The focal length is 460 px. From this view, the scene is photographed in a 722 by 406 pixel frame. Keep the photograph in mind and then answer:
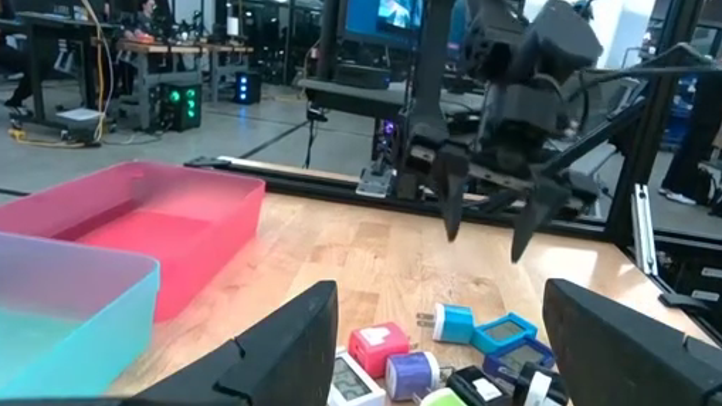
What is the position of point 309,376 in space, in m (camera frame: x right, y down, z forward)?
(-0.009, 0.031, 0.083)

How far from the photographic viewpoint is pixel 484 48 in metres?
0.459

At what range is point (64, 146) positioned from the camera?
148.18 inches

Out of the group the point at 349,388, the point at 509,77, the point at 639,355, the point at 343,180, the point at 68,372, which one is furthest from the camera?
the point at 343,180

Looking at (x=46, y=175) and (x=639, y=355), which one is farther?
(x=46, y=175)

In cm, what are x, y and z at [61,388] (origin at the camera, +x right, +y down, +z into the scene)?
(-17.7, 11.0, 28.1)

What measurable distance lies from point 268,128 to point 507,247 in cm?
459.9

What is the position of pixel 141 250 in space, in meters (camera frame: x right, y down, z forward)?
(-0.247, 0.054, 0.535)

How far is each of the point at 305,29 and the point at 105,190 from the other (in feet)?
17.057

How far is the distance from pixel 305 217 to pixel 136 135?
4170 mm

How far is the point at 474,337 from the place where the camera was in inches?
16.33

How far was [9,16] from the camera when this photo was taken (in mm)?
3689

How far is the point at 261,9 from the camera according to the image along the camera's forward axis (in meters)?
5.268

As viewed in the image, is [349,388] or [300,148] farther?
[300,148]

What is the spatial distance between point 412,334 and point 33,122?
4.501 meters

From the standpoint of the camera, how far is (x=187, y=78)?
4915mm

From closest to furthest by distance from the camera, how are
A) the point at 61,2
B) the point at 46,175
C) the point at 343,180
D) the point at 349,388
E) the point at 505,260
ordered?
the point at 349,388 < the point at 505,260 < the point at 343,180 < the point at 46,175 < the point at 61,2

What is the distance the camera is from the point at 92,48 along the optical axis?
4012mm

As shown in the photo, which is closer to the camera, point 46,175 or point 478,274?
point 478,274

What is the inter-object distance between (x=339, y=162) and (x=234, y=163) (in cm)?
274.0

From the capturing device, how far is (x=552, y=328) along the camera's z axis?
9.8 cm

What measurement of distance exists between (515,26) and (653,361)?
1.625 feet

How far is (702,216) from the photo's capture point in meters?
3.339
